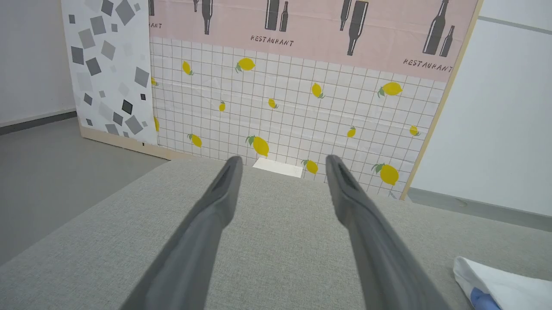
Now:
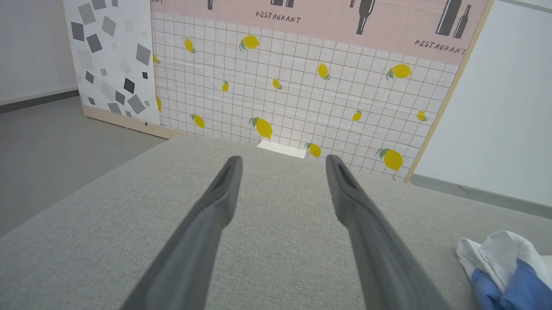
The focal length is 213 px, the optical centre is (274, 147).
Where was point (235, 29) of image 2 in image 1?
[231, 52]
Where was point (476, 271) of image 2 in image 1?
[475, 290]
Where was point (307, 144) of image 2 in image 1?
[303, 161]
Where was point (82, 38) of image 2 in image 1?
[81, 62]
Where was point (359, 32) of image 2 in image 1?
[349, 54]
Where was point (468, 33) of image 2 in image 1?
[453, 52]
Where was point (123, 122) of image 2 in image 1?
[120, 143]
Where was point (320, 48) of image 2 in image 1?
[313, 69]
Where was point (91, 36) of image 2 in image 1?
[91, 59]
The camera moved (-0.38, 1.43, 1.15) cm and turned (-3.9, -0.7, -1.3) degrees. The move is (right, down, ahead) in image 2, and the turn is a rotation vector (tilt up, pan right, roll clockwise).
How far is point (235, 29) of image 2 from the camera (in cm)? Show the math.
Same point in image 1: (231, 52)
Lens distortion: small
Without the rotation = (231, 52) rotated by (3.9, 0.7, 1.3) degrees = (235, 33)
Shift in y = 33 - 29 = 4 px, too small to triangulate
Depth ~ 86.0 cm
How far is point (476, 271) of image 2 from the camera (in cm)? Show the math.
Same point in image 1: (475, 290)
Lens distortion: too large to triangulate
Depth ~ 23.8 cm
